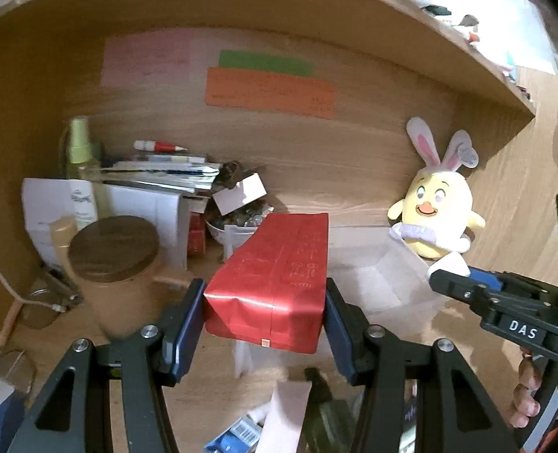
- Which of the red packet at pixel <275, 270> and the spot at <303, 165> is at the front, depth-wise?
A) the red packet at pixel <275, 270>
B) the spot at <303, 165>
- A
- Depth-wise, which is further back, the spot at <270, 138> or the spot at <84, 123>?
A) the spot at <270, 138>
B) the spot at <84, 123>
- A
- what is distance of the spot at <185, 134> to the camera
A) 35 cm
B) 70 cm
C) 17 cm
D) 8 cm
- A
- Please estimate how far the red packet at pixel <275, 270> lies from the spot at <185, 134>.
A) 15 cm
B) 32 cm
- B
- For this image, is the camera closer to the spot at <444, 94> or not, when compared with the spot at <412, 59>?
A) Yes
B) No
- B
